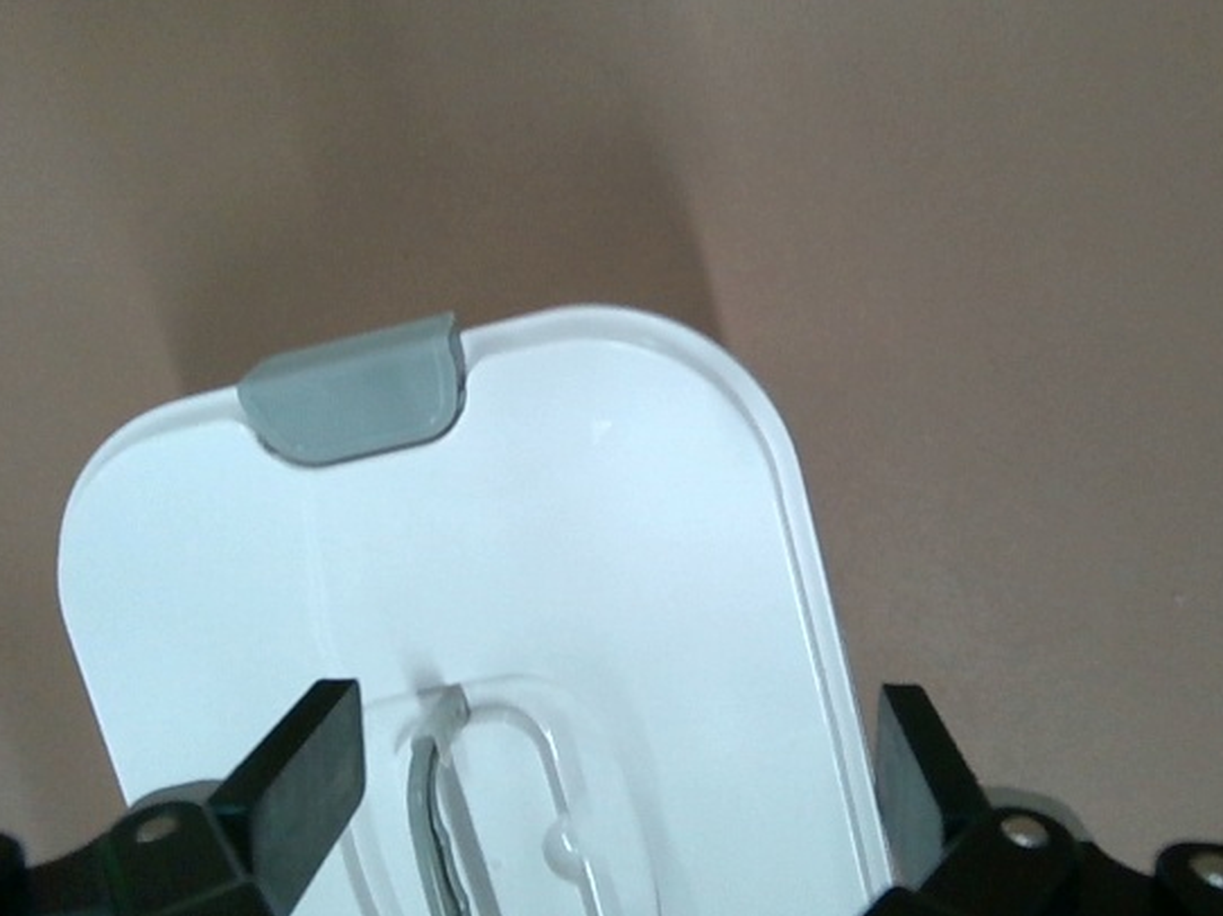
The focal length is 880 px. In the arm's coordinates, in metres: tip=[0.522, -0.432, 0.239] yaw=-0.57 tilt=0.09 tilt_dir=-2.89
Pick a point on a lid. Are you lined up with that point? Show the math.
Lid: pixel (569, 594)
Going straight down, the gripper lands at: (658, 567)
Gap right in the picture ~ -0.027 m
Gap up in the picture ~ -0.009 m
Picture right, in the arm's axes = (cos(yaw), sin(yaw)) = (cos(-0.57), sin(-0.57)) = (0.842, -0.540)
Picture up, in the arm's axes = (-sin(yaw), cos(yaw)) = (0.540, 0.842)
Move = gap right * picture right + gap up * picture up = -0.027 * (0.842, -0.540) + (-0.009) * (0.540, 0.842) = (-0.028, 0.007) m
New position = tip + move = (0.522, -0.432) + (-0.028, 0.007) = (0.494, -0.425) m
Distance to move = sqrt((-0.028)**2 + 0.007**2) = 0.029 m
Lined up (within 0.02 m)? 0.029 >= 0.02, so no
